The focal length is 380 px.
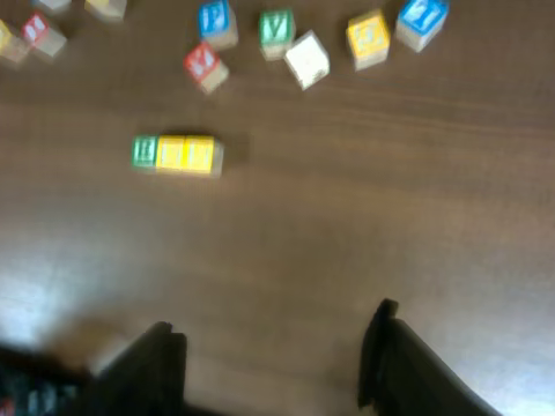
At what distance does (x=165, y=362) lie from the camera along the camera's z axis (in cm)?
7.6

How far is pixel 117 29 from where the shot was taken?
43.2cm

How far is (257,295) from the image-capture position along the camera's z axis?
1.265 ft

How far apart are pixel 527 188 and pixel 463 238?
0.225 ft

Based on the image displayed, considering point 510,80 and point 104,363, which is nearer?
point 510,80

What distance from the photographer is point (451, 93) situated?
356 mm

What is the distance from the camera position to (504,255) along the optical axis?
1.122ft

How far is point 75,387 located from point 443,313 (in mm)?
405

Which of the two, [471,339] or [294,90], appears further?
[294,90]

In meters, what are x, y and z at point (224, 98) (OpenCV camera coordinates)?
(-0.057, -0.118, 0.401)

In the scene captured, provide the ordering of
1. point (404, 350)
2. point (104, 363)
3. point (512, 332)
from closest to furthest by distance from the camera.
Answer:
point (404, 350), point (512, 332), point (104, 363)

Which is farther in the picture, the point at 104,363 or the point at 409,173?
the point at 104,363

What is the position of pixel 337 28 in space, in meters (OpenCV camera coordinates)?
(0.059, -0.181, 0.380)

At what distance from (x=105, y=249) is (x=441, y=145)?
14.65 inches

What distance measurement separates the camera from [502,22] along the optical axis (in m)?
0.350

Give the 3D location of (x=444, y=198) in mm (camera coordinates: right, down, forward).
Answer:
(152, -9, 353)

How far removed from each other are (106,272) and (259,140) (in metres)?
0.232

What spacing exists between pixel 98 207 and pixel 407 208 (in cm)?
33.8

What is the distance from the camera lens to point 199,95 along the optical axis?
40.7cm

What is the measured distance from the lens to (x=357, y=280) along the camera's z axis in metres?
0.366

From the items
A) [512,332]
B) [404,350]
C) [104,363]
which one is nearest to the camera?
[404,350]

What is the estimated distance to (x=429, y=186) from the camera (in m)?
0.356

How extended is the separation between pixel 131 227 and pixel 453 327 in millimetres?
344
